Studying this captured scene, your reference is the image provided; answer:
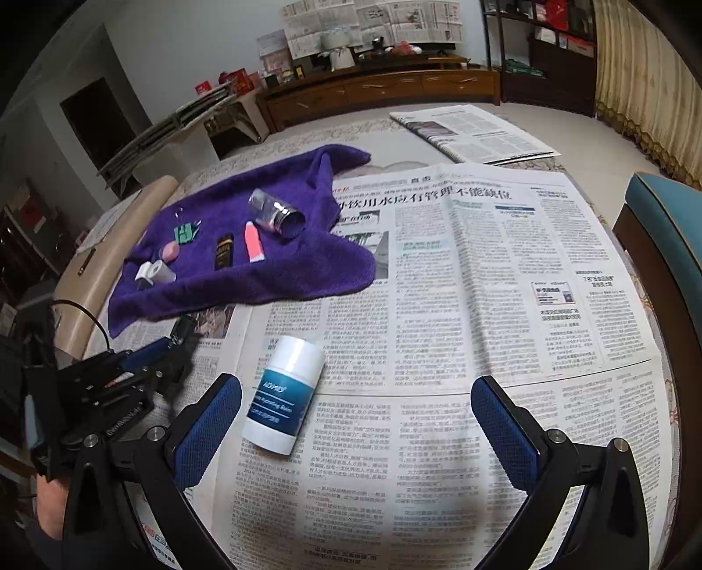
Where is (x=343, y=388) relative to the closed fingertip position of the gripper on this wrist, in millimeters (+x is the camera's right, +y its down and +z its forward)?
(-10, 25, 51)

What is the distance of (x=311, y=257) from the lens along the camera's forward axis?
212 mm

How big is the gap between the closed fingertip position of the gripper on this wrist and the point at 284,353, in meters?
0.058

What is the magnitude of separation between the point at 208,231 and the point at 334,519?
372 millimetres

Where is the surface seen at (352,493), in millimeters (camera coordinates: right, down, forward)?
(-2, 122, 138)

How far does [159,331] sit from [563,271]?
1.397 ft

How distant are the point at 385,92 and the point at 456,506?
7.035ft

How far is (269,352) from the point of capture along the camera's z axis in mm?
210

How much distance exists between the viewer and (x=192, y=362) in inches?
8.69

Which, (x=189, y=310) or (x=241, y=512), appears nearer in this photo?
(x=241, y=512)

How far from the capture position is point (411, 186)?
11.49 inches

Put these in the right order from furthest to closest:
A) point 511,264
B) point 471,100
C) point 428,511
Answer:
point 471,100 → point 511,264 → point 428,511

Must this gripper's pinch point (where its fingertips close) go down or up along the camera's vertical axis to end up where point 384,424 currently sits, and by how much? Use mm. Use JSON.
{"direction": "down", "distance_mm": 44}

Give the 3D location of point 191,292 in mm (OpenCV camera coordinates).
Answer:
(-165, -7, 236)

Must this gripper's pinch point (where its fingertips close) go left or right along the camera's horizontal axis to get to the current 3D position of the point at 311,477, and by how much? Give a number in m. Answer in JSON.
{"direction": "left", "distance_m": 0.031}

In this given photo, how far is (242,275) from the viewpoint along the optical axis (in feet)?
0.723

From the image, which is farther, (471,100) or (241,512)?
(471,100)

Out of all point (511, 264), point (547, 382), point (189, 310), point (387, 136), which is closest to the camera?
point (547, 382)

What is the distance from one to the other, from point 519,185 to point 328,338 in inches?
10.97

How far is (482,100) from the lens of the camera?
146.4 centimetres

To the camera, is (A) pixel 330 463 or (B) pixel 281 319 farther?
(B) pixel 281 319

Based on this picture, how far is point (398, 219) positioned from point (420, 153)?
15.6 centimetres

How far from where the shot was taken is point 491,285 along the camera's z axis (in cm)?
19.6

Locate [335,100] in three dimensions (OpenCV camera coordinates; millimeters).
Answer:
(-151, -1467, 1596)

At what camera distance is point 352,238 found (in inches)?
10.30

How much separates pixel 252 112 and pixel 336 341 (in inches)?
85.05

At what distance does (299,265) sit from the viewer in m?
0.214
